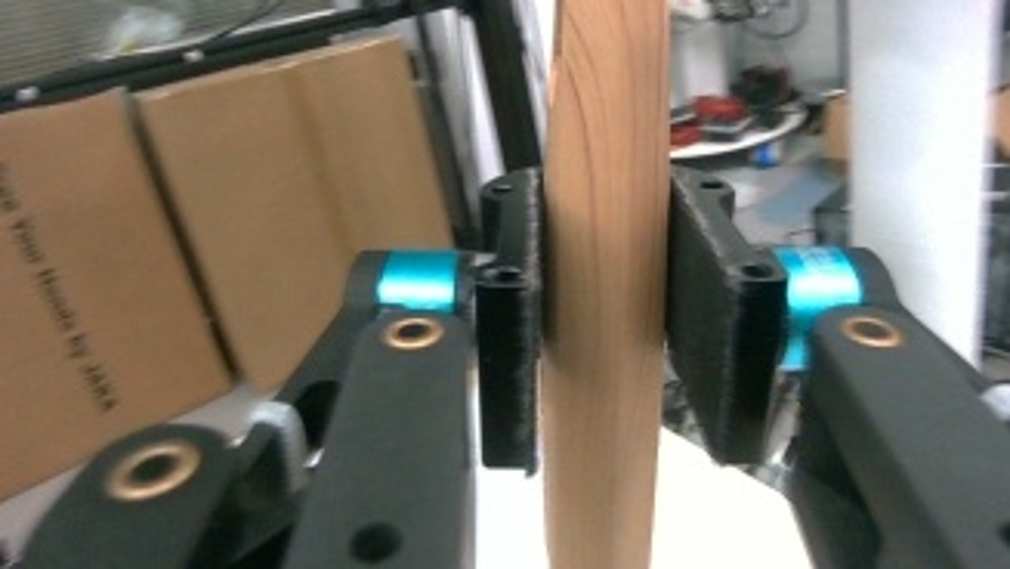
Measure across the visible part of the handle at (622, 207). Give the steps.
True size ≈ 1.7 cm
Edge pixels: (547, 206), (665, 208)
Apparent size = √((665 - 547)² + (208 - 206)²) = 118 px
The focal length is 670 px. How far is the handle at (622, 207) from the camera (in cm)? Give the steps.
Distance from the camera = focal length · true size / apparent size = 670 · 1.7 / 118 = 9.7 cm
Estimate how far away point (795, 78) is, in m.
3.366
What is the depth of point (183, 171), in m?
1.773
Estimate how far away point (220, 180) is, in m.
1.826
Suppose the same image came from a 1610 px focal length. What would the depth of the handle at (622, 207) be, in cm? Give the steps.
Distance from the camera = focal length · true size / apparent size = 1610 · 1.7 / 118 = 23.2 cm
